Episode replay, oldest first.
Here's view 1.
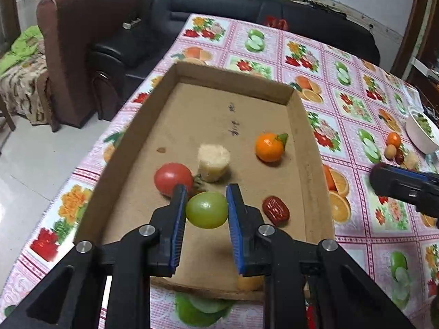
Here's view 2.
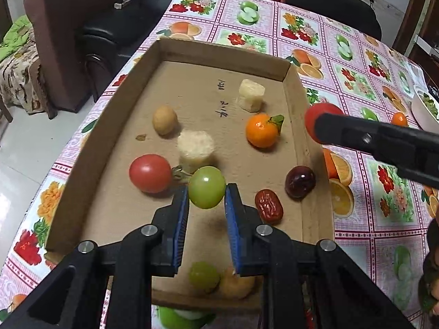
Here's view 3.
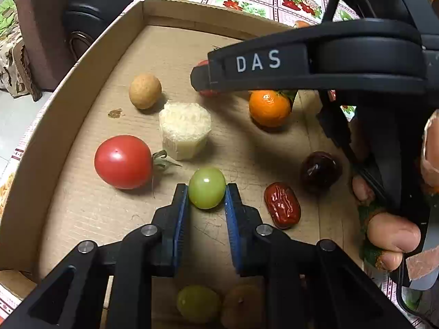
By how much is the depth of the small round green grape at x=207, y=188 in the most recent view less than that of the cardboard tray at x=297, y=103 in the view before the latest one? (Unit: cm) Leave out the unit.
13
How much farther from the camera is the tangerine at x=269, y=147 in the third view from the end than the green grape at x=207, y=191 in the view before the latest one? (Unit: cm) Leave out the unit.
12
